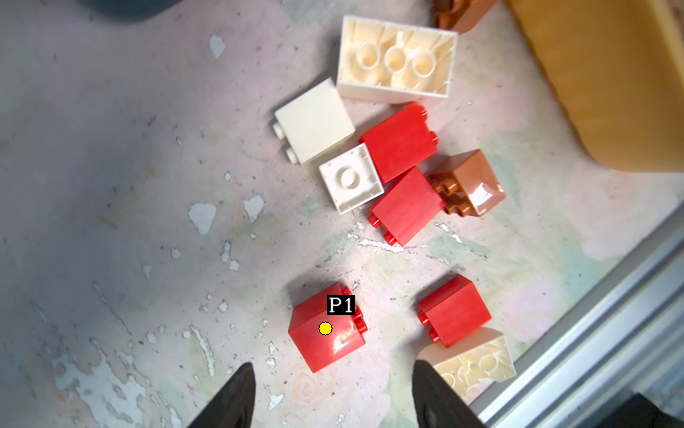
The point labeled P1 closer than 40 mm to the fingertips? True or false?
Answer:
False.
